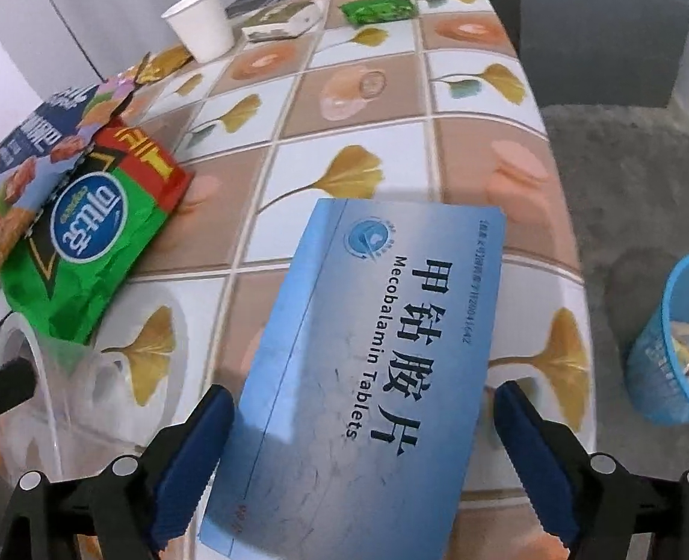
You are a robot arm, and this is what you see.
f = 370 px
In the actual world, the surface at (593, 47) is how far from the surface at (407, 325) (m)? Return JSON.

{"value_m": 1.027}

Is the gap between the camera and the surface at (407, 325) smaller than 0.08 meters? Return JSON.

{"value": false}

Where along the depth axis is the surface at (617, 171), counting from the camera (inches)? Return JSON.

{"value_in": 27.2}

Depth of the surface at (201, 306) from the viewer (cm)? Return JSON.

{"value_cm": 17.4}

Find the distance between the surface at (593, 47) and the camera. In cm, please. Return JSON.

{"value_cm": 65.2}

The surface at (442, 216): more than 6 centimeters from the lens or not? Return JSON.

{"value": true}

